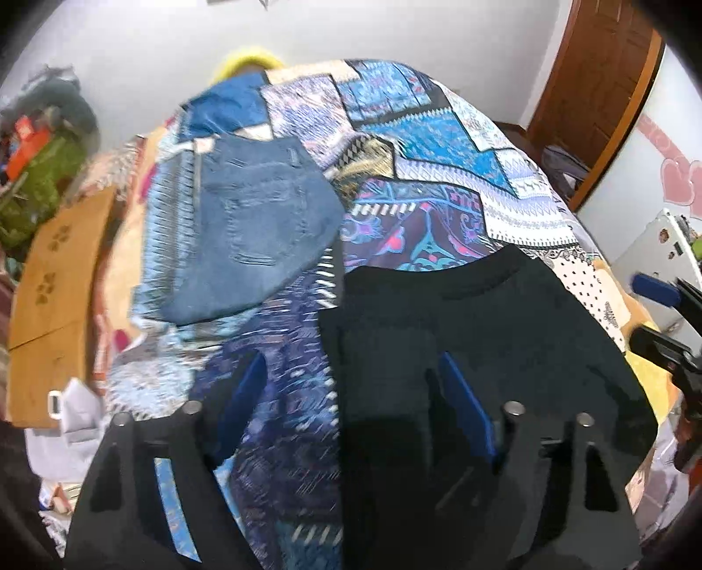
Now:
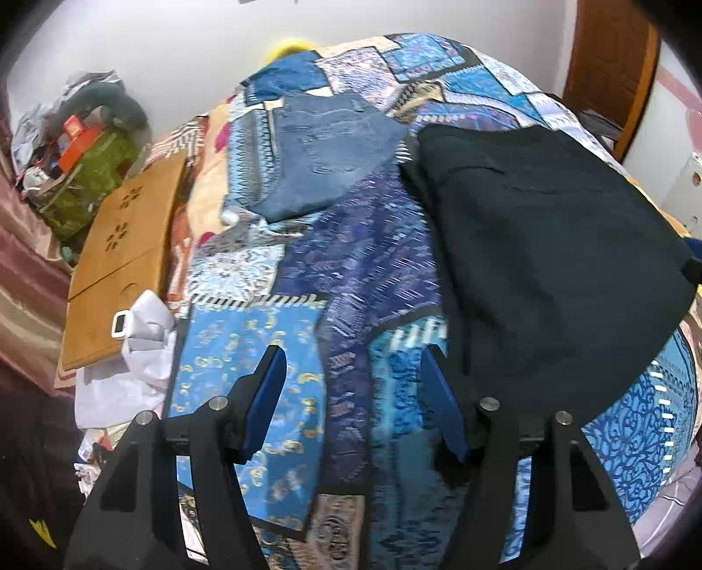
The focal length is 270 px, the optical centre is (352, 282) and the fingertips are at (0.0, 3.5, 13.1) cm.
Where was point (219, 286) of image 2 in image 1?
[136, 398]
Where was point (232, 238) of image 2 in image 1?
[142, 348]
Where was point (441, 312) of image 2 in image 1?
[337, 521]
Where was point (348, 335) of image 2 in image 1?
[258, 494]
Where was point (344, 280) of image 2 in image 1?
[251, 441]
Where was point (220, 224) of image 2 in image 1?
[130, 326]
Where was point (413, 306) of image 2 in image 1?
[312, 510]
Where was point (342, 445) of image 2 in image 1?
out of view
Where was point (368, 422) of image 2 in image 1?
out of view
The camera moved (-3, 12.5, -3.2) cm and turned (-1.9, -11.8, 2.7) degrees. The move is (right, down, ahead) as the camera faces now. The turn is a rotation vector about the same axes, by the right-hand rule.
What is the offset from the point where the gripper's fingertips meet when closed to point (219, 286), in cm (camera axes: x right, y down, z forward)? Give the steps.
Same point in image 1: (136, 398)
Lens distortion: too large to triangulate
Depth ≈ 28.2 cm
Right of the camera ≈ -15.3 cm
Down from the camera ≈ 0.4 cm
From the fingertips = (right, down, depth) − fingertips = (-15.3, 0.4, 28.2) − (0.0, 3.5, 13.1) = (-15.3, -3.1, 15.1) cm
If I closed now, would that point be between the fingertips? no
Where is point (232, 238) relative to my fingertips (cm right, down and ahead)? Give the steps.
Same point in image 1: (142, 348)
Lens distortion: too large to triangulate
Depth ≈ 29.8 cm
Right of the camera ≈ -14.4 cm
Down from the camera ≈ -5.3 cm
From the fingertips = (right, down, depth) − fingertips = (-14.4, -5.3, 29.8) − (0.0, 3.5, 13.1) = (-14.4, -8.8, 16.7) cm
If I closed now, would that point be between the fingertips? no
